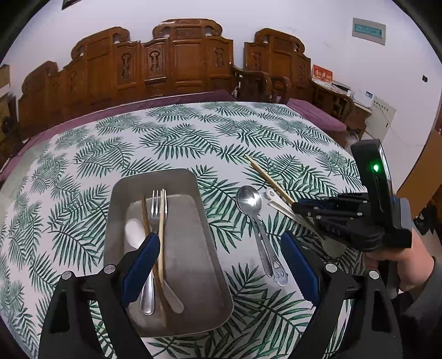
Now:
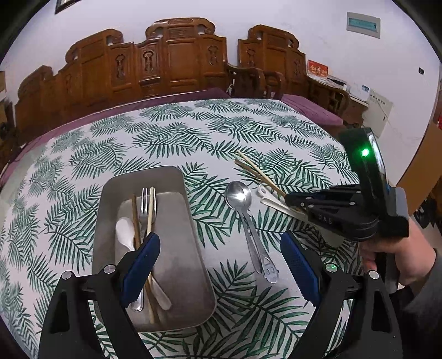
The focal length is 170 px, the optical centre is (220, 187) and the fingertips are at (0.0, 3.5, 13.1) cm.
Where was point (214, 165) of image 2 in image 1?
[224, 168]
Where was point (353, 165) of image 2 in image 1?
[364, 179]
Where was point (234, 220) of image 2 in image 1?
[245, 224]
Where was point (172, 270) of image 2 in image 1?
[184, 273]
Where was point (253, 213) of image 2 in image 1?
[263, 217]
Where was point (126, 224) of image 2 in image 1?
[136, 226]
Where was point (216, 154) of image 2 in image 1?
[225, 158]
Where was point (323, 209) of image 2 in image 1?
[331, 220]
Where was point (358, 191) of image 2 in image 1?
[365, 201]
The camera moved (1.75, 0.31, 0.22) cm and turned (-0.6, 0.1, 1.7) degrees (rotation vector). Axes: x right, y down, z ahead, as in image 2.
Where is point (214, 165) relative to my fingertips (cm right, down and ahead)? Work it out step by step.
In image 1: (224, 168)
Lens distortion: small
Without the rotation = (224, 168) rotated by (0.6, -0.1, -1.7) degrees = (223, 166)
Shift in x = 223 − 214 = 9 px, too small to triangulate
Depth by eye ≈ 33.2 cm
Right of the camera ≈ -1.2 cm
Down from the camera ≈ -4.5 cm
Offset = (right, down, depth) − fingertips = (-1.2, -4.5, 33.2) − (0.0, 3.5, 13.1) = (-1.2, -8.0, 20.1) cm
Between the fingers? no
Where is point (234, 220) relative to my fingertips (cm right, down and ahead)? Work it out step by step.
In image 1: (245, 224)
Lens distortion: small
Without the rotation = (245, 224) rotated by (0.6, -0.1, -1.7) degrees = (246, 221)
Shift in x = 246 − 234 = 12 px
Pixels from centre = 246 − 220 = 26 px
Depth = (focal length × move right − pixels from centre × move ahead) ÷ shift = (170 × 1.75 − 26 × 0.22) ÷ 12 = (297.5 − 5.72) ÷ 12 = 291.78 ÷ 12 = 24.3 cm
Right of the camera = (x − centre x) × depth ÷ focal length = (234 − 220) × 24.3 ÷ 170 = 2.0 cm
Down from the camera = (y − centre y) × depth ÷ focal length = (220 − 187) × 24.3 ÷ 170 = 4.7 cm
Offset = (right, down, depth) − fingertips = (2.0, 4.7, 24.3) − (0.0, 3.5, 13.1) = (2.0, 1.2, 11.2) cm
Between the fingers? no
